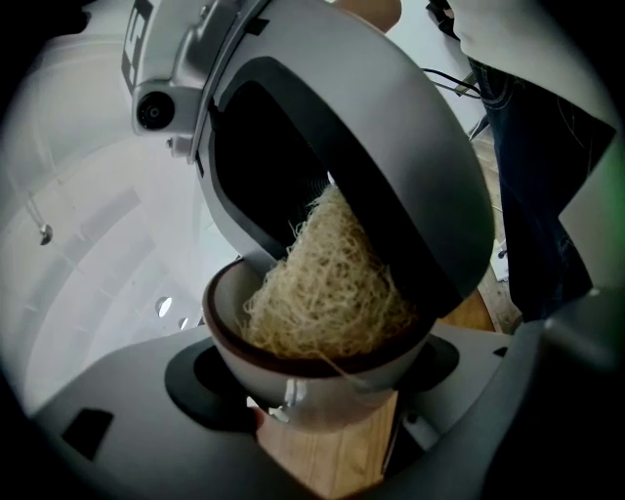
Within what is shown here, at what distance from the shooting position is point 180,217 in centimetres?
201.1

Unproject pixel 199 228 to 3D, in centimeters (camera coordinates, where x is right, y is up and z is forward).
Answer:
(-235.6, 39.7, 255.8)

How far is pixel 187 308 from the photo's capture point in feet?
12.538

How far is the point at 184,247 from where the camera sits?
2550 mm

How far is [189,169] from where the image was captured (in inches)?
58.39

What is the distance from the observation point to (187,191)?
1.701 meters

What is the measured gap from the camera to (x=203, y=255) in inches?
113.46

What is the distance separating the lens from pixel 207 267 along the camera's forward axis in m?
3.081

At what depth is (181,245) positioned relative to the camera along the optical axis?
250.5 centimetres

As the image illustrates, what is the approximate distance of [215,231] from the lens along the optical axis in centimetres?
282.5

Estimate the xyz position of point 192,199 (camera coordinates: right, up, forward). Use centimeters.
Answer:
(-184.9, 72.4, 180.3)
